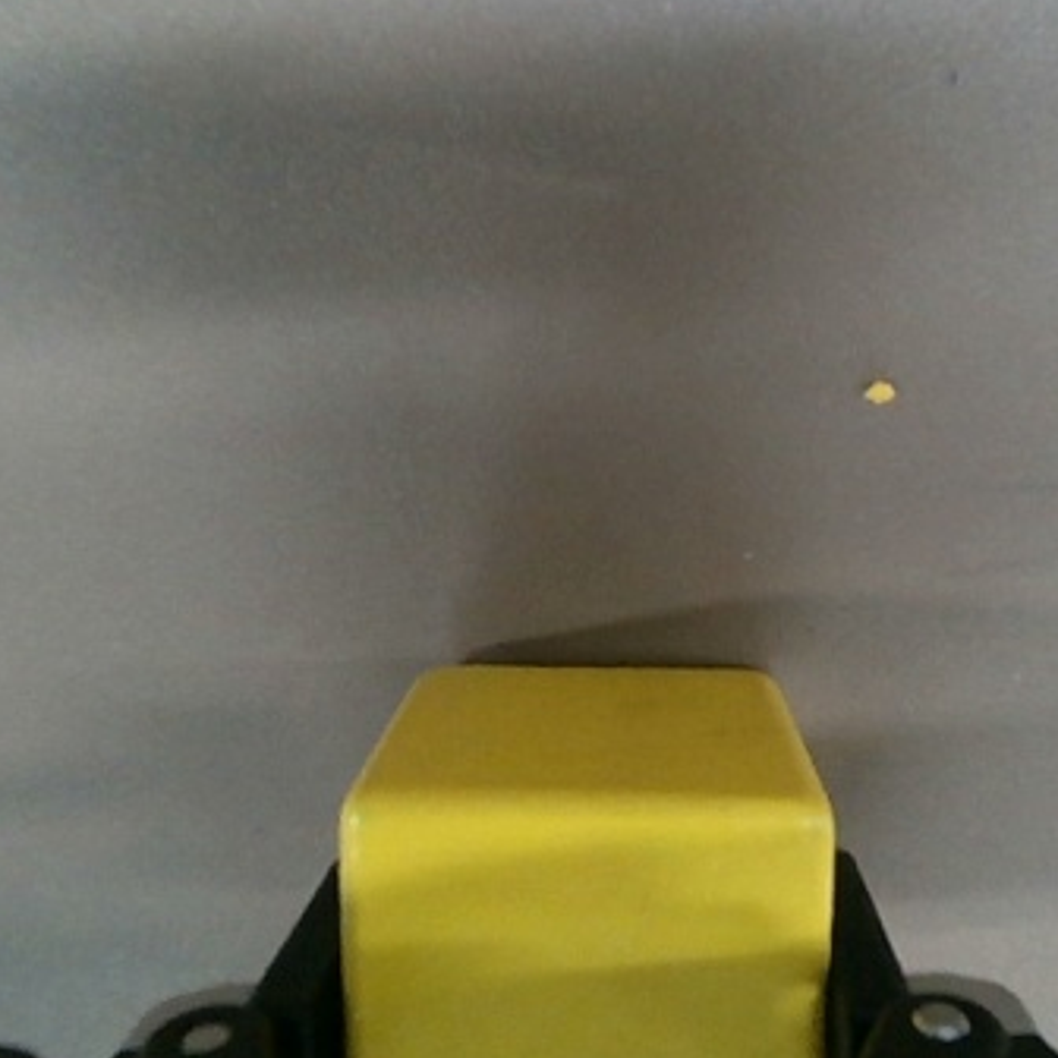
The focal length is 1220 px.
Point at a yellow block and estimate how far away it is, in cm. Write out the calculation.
Position in the image: (587, 854)
Opposite edges: (344, 943), (826, 943)
Size in pixels = 826 − 344 = 482 px
Actual size ≈ 4.9 cm
Depth = focal length × actual size / size in pixels = 1220 × 4.9 / 482 = 12.4 cm
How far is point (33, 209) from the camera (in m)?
0.15
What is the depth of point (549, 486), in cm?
16.0
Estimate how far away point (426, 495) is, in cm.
16.1
